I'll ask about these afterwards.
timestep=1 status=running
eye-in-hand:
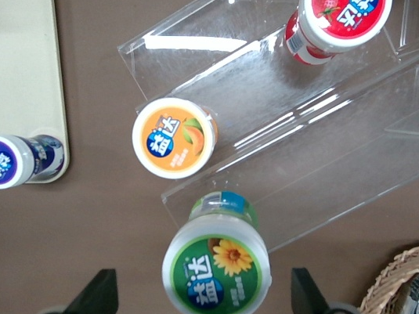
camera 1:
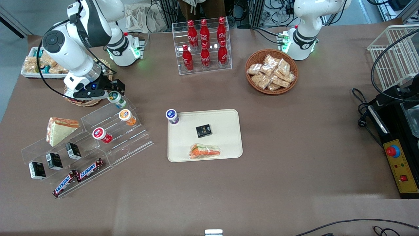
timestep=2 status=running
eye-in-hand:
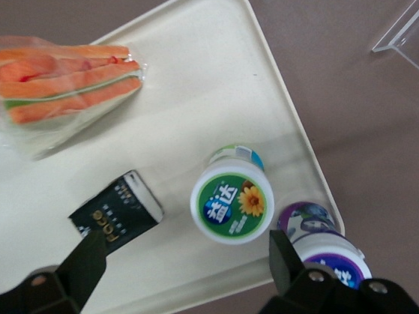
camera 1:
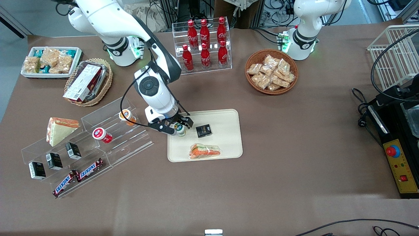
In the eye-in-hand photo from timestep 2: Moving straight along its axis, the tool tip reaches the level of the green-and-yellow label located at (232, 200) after 3.1 centimetres.
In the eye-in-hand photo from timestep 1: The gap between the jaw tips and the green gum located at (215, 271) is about 1.0 centimetres.
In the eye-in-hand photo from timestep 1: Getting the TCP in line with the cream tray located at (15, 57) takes 24.8 centimetres to the left and 16.0 centimetres up.
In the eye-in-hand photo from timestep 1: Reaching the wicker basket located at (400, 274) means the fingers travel 20.3 centimetres to the right, 8.7 centimetres down and 16.9 centimetres forward.
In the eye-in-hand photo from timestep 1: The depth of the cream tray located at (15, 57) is 36.4 centimetres.
